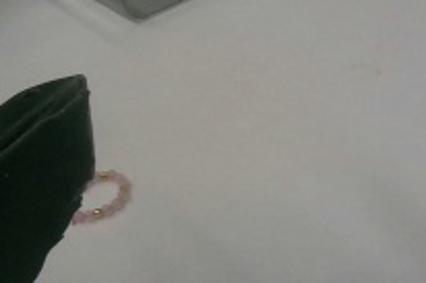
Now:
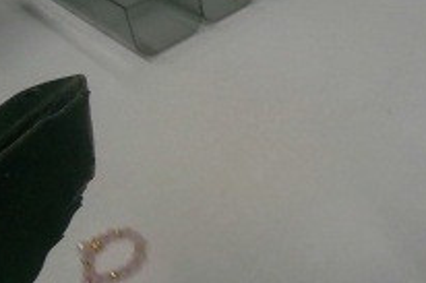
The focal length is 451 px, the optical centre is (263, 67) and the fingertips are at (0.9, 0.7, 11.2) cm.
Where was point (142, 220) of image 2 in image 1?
[128, 164]
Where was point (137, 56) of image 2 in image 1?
[127, 20]
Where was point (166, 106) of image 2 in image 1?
[155, 65]
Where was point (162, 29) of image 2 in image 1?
out of view
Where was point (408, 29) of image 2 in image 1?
[399, 0]
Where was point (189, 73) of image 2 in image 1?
[179, 36]
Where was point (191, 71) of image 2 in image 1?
[181, 34]
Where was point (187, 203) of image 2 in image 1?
[174, 150]
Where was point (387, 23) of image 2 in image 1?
out of view
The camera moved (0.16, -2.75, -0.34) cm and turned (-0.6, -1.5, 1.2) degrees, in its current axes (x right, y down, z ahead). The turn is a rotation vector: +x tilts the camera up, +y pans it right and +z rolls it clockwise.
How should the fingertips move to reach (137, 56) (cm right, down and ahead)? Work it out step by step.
Same point in image 1: (127, 20)
Lens distortion: small
Corrected for the turn = (127, 20) rotated by (0.6, 1.5, -1.2) degrees = (139, 18)
Disparity in y = 18 - 56 = -38 px
Pixels from centre = 18 - 67 = -49 px
Depth = (focal length × move down - pixels from centre × move ahead) / disparity = (451 × (-2.75) - (-49) × (-0.34)) / (-38) = (-1240.25 - 16.66) / (-38) = -1256.91 / (-38) = 33.1 cm
Right of the camera = (x - centre x) × depth / focal length = (137 - 263) × 33.1 / 451 = -9.2 cm
Down from the camera = (y - centre y) × depth / focal length = (56 - 67) × 33.1 / 451 = -0.8 cm
Offset = (right, down, depth) - fingertips = (-9.2, -0.8, 33.1) - (0.9, 0.7, 11.2) = (-10.1, -1.5, 21.9) cm
Is that point where the fingertips would close? no
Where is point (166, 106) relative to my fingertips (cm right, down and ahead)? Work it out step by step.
Same point in image 1: (155, 65)
Lens distortion: small
Corrected for the turn = (155, 65) rotated by (0.6, 1.5, -1.2) degrees = (167, 62)
Disparity in y = 62 - 106 = -44 px
Pixels from centre = 62 - 67 = -5 px
Depth = (focal length × move down - pixels from centre × move ahead) / disparity = (451 × (-2.75) - (-5) × (-0.34)) / (-44) = (-1240.25 - 1.7) / (-44) = -1241.95 / (-44) = 28.2 cm
Right of the camera = (x - centre x) × depth / focal length = (166 - 263) × 28.2 / 451 = -6.1 cm
Down from the camera = (y - centre y) × depth / focal length = (106 - 67) × 28.2 / 451 = 2.4 cm
Offset = (right, down, depth) - fingertips = (-6.1, 2.4, 28.2) - (0.9, 0.7, 11.2) = (-7.0, 1.7, 17.0) cm
Is that point where the fingertips would close? no
